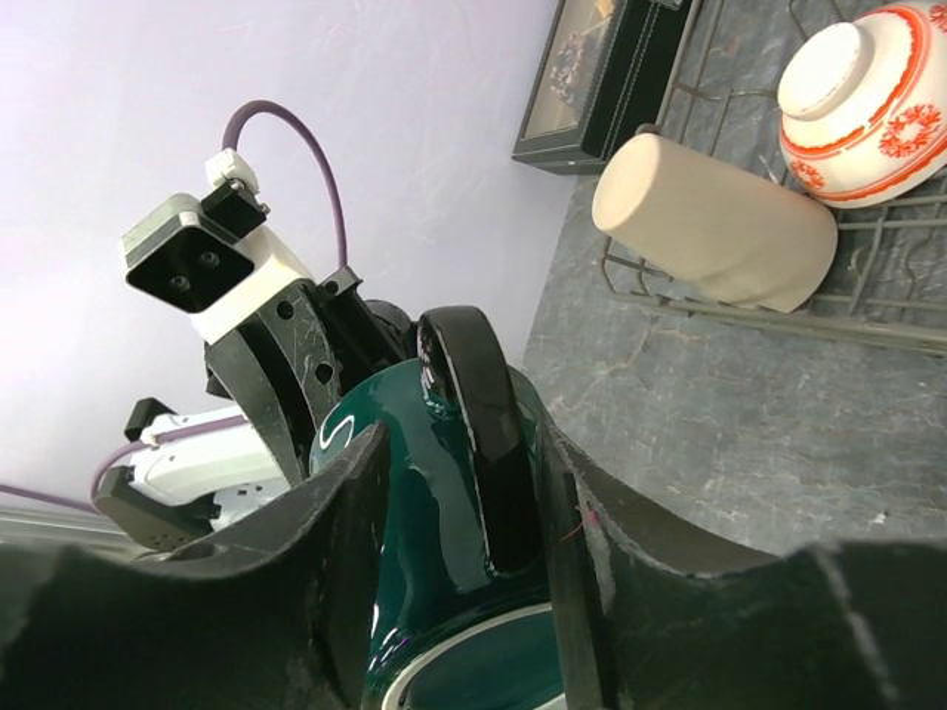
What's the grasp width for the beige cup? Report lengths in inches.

2.7

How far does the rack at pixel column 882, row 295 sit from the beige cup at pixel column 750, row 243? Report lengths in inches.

3.1

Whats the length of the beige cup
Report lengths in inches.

5.7

